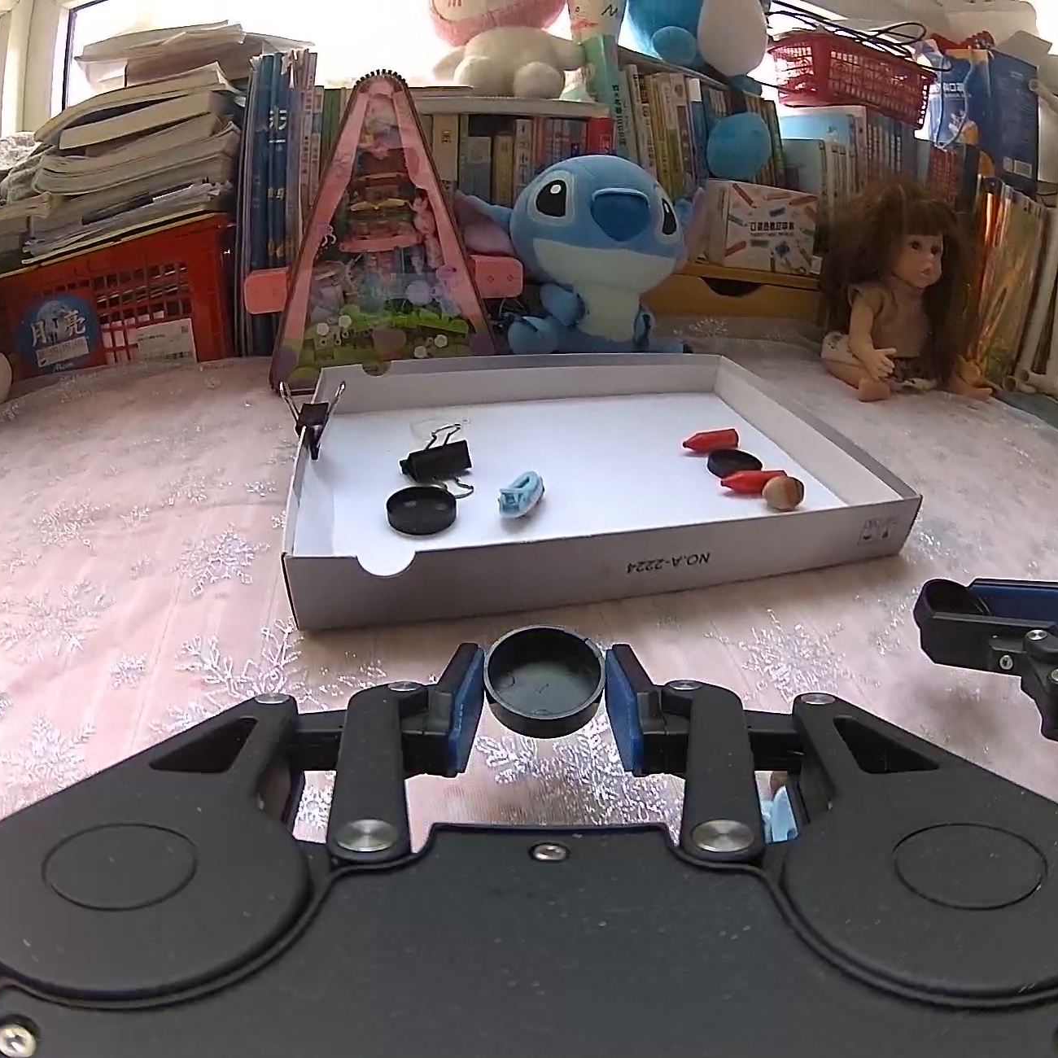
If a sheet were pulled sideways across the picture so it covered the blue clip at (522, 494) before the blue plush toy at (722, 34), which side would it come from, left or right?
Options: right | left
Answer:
left
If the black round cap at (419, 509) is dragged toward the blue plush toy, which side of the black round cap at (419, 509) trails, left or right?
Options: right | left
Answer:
left
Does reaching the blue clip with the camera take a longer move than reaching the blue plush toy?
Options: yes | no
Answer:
no
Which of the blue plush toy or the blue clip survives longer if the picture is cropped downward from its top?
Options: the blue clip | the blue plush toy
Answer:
the blue clip
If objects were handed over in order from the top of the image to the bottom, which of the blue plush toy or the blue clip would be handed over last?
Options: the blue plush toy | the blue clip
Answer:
the blue clip
